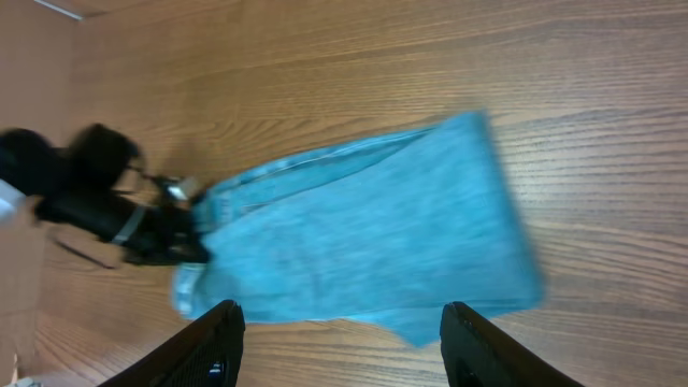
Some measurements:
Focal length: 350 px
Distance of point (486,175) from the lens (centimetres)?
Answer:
approx. 37 centimetres
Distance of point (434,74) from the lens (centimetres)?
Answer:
approx. 43 centimetres
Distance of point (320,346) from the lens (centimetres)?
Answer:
approx. 47 centimetres
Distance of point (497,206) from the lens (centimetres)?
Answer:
approx. 37 centimetres
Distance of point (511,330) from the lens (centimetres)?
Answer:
approx. 37 centimetres
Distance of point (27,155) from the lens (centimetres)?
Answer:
approx. 35 centimetres
